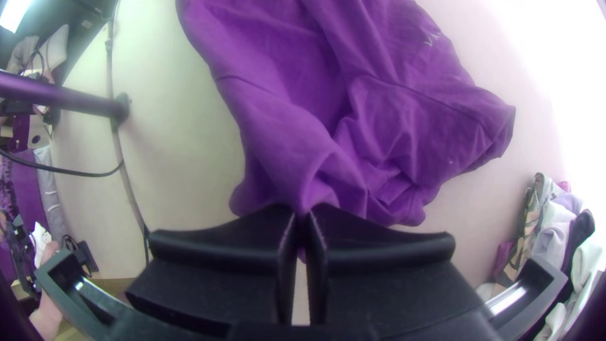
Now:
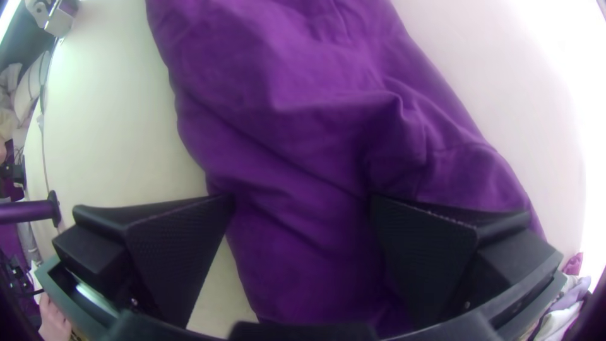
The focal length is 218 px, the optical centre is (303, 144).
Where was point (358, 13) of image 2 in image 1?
out of view
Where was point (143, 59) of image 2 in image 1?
out of view
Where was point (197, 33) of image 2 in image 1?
out of view
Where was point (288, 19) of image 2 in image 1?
out of view
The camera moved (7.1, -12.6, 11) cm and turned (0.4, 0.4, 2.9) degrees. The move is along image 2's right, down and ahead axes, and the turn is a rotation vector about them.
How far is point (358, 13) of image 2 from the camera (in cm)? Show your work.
Match in image 1: out of view, so can't triangulate
Depth ≈ 9.5 cm
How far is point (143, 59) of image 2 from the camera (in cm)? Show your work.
Match in image 1: out of view, so can't triangulate
Depth ≈ 12.2 cm
